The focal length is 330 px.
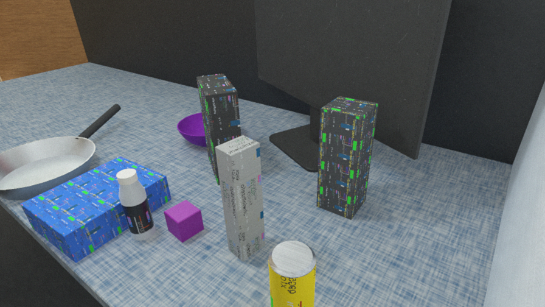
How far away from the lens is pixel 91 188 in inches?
24.38

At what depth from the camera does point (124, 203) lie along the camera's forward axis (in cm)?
53.9

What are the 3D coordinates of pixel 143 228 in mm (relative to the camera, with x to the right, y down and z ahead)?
(-225, 130, 567)

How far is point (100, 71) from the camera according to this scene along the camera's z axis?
5.288 ft

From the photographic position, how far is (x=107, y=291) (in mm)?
486

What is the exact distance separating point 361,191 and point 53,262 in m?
1.57

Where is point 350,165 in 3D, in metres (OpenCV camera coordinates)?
(0.133, 0.020, 0.556)

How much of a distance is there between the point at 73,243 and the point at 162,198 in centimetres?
17.4

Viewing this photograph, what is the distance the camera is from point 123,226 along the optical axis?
59.6 centimetres

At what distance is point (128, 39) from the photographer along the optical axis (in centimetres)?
147.7

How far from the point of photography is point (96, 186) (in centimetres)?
62.6

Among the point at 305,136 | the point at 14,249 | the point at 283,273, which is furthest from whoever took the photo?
the point at 14,249

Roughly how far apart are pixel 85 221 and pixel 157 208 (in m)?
0.14

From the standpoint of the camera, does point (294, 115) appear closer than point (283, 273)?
No

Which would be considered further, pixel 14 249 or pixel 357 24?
pixel 14 249

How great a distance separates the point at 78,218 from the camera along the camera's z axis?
54.2cm

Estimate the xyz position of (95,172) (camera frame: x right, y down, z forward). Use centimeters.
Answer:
(-36.3, 3.9, 66.9)

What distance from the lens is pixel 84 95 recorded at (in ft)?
4.23

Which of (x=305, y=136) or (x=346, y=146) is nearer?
(x=346, y=146)

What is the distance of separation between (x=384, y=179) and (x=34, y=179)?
31.48 inches

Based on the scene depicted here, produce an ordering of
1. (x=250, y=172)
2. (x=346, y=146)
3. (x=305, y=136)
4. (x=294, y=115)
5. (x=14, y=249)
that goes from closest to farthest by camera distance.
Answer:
(x=250, y=172) → (x=346, y=146) → (x=305, y=136) → (x=294, y=115) → (x=14, y=249)

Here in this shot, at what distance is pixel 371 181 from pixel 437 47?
0.32 m

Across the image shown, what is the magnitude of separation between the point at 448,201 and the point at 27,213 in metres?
0.79
